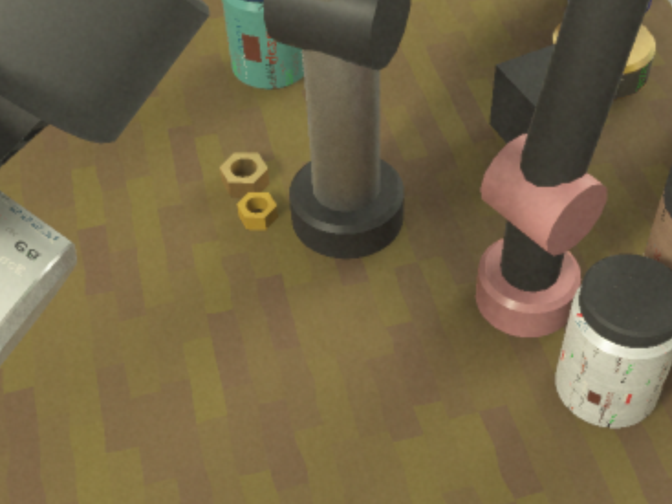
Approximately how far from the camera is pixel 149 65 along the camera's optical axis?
11.83 inches

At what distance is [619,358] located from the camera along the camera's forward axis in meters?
0.564

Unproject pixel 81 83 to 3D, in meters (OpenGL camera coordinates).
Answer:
(-0.072, 0.047, -0.287)

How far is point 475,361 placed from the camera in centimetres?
66.2

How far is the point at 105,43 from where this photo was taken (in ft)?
0.931

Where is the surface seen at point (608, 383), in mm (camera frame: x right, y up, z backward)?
(162, -78, -585)

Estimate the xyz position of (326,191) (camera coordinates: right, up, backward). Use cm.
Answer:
(-0.6, 4.2, -69.8)

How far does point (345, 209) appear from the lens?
706 millimetres

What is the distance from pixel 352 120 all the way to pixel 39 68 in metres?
0.378

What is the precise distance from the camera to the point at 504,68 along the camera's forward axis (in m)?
0.765

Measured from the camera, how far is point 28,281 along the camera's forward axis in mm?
305

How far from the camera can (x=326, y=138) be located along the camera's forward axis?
0.658 meters

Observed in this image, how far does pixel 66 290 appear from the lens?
715mm
